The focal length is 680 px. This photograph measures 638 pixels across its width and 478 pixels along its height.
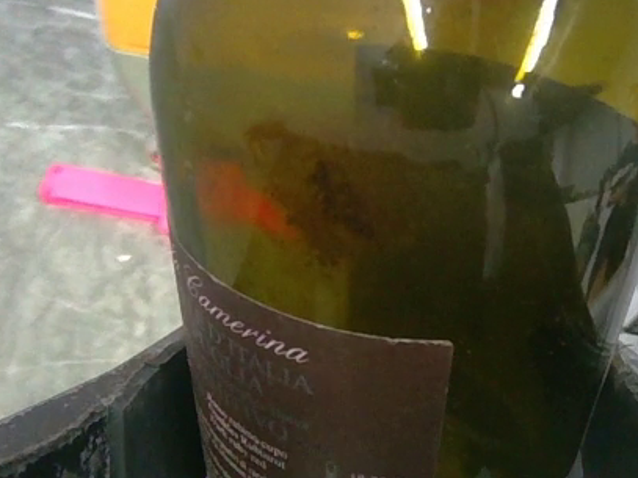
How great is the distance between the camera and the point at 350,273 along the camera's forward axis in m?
0.074

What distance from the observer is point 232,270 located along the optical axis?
0.082 meters

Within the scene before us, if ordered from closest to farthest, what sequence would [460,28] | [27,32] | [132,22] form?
[460,28]
[132,22]
[27,32]

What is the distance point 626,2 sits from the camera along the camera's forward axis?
2.70 inches

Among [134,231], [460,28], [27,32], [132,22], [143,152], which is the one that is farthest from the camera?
[27,32]

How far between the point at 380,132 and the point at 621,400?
0.221 ft

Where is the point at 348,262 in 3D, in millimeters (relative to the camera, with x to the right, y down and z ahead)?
(4, 3, 74)

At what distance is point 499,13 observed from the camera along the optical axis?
0.212 feet

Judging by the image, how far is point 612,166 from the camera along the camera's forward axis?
0.072 metres

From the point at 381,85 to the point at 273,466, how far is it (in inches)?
2.23

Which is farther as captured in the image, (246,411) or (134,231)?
(134,231)

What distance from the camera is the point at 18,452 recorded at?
0.272ft

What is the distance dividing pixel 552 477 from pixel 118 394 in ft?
0.221

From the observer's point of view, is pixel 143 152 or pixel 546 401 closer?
pixel 546 401

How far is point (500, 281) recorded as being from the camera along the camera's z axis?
74 millimetres

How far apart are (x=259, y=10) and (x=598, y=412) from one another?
0.089 metres

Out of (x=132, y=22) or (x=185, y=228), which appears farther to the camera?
(x=132, y=22)

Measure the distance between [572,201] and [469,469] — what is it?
40 millimetres

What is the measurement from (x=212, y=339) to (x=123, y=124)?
404mm

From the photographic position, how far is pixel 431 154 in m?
0.067

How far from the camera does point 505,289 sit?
7.4cm

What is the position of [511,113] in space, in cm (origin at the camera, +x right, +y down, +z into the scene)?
(1.9, -1.3, 6.6)

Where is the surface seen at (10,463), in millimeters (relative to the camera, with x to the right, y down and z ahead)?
(-32, 24, 77)
